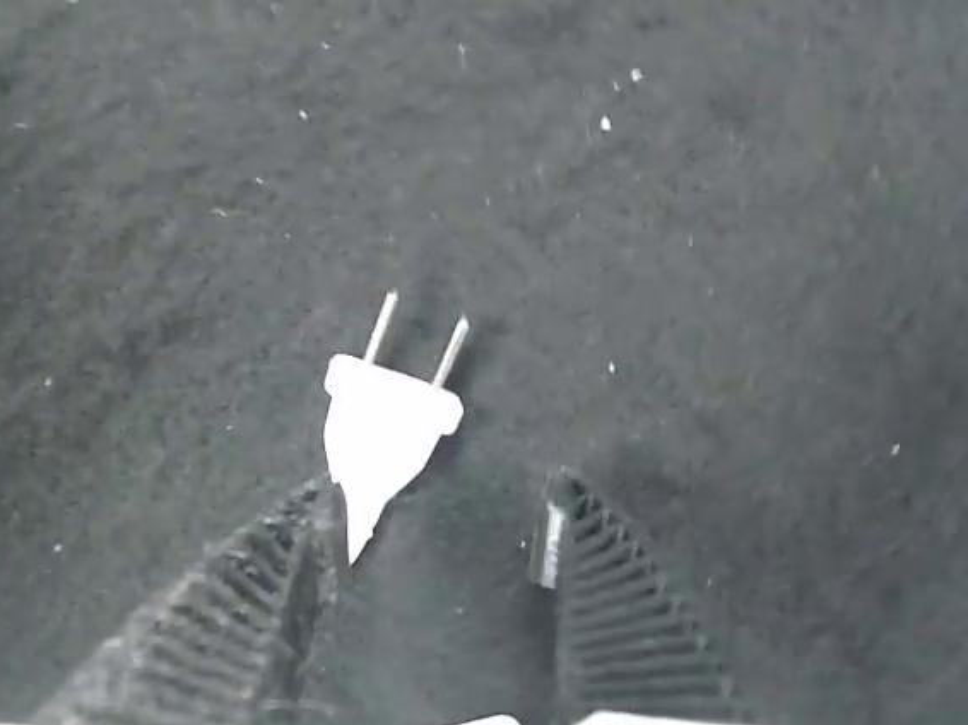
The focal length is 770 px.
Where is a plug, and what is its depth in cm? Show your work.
Location: (383, 430)
Endpoints: (326, 376), (430, 457)
Apparent size = sqrt((430 - 326)**2 + (457 - 376)**2) = 132 px
True size ~ 2.4 cm
Depth = focal length * true size / apparent size = 770 * 2.4 / 132 = 14.0 cm
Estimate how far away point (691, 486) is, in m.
0.148
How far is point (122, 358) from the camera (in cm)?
14.3
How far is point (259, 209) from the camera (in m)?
0.141
